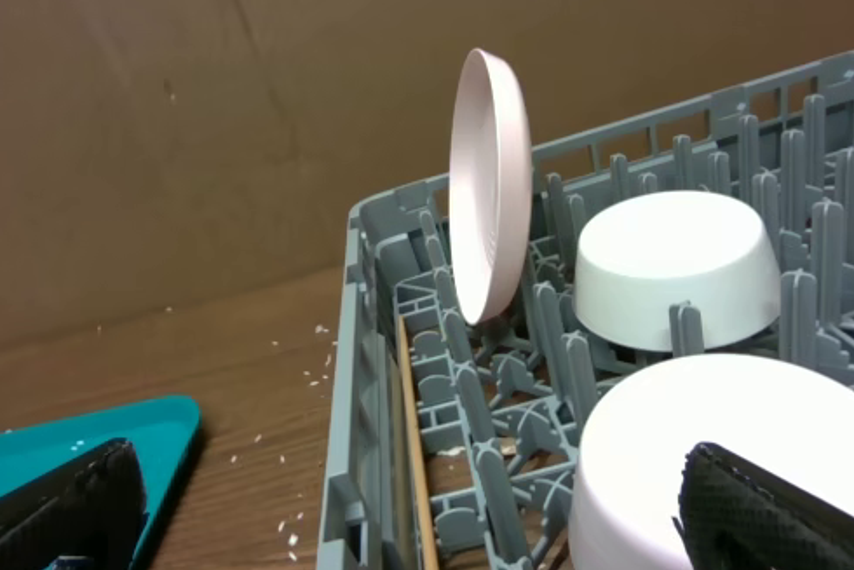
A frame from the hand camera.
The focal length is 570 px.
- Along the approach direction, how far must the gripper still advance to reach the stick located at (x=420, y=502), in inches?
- The stick located at (x=420, y=502): 5.2 inches.
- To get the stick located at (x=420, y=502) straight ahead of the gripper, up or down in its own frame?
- Go down.
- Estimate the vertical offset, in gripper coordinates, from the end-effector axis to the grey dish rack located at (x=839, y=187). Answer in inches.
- It's 1.5 inches down.
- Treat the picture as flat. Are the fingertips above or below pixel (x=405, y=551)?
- The fingertips appear above pixel (x=405, y=551) in the picture.
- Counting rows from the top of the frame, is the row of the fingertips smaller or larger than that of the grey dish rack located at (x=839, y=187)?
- The row number is larger for the fingertips.
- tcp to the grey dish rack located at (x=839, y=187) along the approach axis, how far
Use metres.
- 0.297 metres more.
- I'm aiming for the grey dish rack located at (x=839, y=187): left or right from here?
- The answer is right.
